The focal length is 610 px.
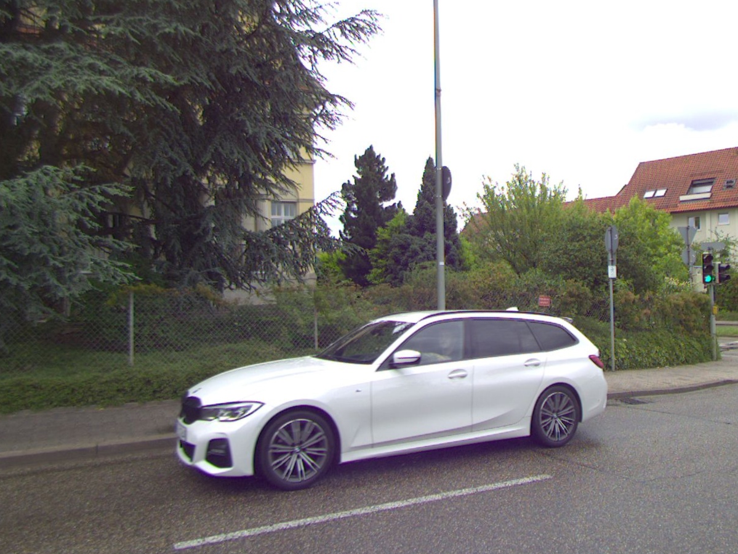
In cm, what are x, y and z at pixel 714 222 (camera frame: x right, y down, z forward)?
(2868, -434, 4725)

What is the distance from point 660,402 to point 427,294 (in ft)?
15.7

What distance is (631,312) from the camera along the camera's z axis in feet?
43.9

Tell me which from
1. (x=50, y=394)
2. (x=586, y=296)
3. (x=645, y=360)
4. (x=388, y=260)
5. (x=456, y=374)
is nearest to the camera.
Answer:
(x=456, y=374)

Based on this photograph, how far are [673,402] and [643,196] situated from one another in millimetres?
44236

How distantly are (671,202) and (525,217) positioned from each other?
3716cm

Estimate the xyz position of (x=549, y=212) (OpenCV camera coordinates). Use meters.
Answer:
(5.54, -1.91, 17.99)

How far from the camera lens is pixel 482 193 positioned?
721 inches

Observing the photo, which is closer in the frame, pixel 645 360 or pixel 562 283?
pixel 562 283

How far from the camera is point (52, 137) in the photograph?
13.0m

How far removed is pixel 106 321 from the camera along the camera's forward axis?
11347 millimetres

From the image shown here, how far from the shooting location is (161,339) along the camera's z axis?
12.9 m

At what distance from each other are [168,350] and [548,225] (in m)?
11.9

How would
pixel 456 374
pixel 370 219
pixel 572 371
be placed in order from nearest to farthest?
pixel 456 374
pixel 572 371
pixel 370 219

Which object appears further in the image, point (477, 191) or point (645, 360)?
point (477, 191)

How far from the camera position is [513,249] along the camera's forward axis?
19909mm

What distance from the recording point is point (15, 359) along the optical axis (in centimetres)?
1064

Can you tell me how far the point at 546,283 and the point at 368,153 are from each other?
13.9 metres

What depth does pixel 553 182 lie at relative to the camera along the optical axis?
66.0 feet

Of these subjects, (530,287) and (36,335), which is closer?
(36,335)

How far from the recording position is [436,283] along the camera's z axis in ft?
35.4

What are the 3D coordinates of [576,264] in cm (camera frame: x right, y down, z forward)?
(529, -32, 1486)

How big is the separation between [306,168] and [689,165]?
42927 mm
